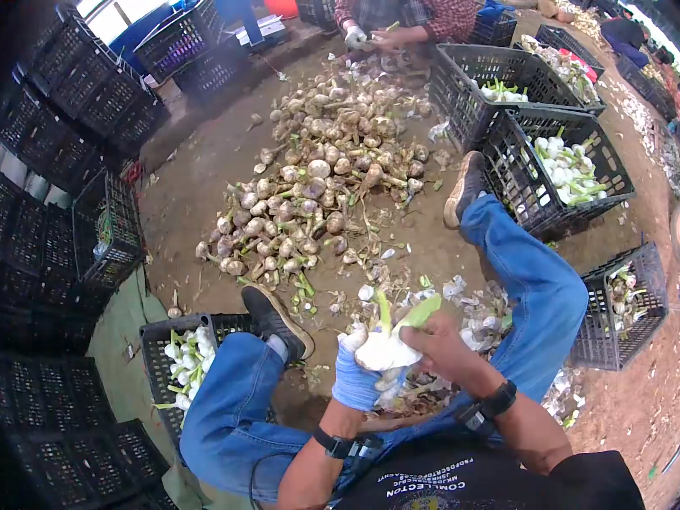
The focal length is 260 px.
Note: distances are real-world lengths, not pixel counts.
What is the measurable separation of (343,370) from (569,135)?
0.989m

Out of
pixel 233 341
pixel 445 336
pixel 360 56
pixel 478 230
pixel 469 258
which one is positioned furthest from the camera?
pixel 360 56

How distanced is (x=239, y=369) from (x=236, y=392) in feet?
0.222

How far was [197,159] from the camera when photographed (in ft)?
3.074

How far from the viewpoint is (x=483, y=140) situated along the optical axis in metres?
0.668

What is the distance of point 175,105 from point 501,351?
1558 mm

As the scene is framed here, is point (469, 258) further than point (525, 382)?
Yes

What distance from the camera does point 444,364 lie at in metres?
0.309

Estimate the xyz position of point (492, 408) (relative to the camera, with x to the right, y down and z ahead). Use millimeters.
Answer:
(207, 214, 270)

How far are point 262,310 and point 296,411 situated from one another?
1.097 ft

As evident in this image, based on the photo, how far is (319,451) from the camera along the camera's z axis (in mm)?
309

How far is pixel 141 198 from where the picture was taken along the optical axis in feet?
3.084

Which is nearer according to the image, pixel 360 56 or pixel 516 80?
pixel 516 80

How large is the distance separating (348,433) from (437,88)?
3.311 ft

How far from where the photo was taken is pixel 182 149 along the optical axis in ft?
3.178

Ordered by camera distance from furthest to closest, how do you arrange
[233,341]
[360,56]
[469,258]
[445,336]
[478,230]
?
[360,56]
[469,258]
[478,230]
[233,341]
[445,336]

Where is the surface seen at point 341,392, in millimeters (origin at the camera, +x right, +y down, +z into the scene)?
(-2, 191, 330)

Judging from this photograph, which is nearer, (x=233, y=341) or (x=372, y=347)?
(x=372, y=347)

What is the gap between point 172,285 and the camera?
0.832 meters

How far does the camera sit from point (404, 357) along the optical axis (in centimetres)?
31.6

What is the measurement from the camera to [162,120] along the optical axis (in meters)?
0.903

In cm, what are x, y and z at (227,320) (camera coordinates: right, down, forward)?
(-29.0, 16.4, 61.3)

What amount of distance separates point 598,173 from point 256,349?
48.07 inches
